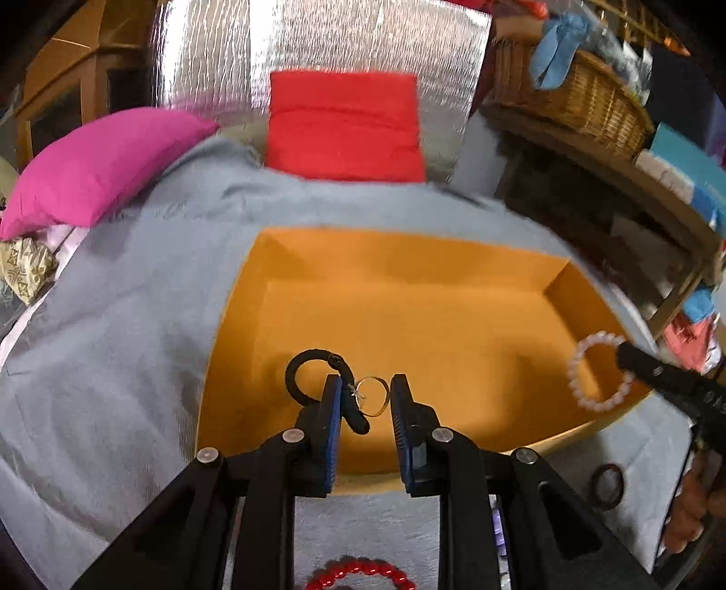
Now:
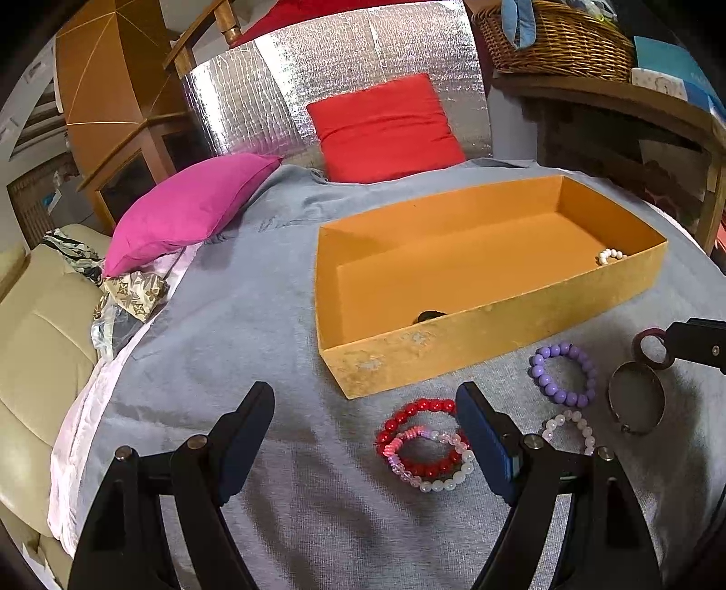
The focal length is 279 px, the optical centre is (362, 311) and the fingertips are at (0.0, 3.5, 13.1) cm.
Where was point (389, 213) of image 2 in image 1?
[342, 238]
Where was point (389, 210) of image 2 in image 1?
[343, 235]
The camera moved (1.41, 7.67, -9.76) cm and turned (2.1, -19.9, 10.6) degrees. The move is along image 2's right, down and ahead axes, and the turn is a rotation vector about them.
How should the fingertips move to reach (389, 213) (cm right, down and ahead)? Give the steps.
Same point in image 1: (342, 238)
Lens distortion: too large to triangulate
Depth ~ 31.9 cm
Right of the camera ~ 3.2 cm
Down from the camera ~ -11.8 cm
Offset = (right, down, depth) - fingertips = (3.2, -11.8, 31.9) - (0.0, 3.5, 13.1) = (3.2, -15.3, 18.8) cm
Between the fingers? no
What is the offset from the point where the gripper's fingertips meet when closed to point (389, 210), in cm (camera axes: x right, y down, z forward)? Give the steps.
Same point in image 1: (343, 235)
Lens distortion: too large to triangulate
Depth ~ 31.6 cm
Right of the camera ~ 3.2 cm
Down from the camera ~ -12.1 cm
Offset = (right, down, depth) - fingertips = (3.2, -12.1, 31.6) - (0.0, 3.5, 13.1) = (3.2, -15.6, 18.5) cm
Between the fingers? no
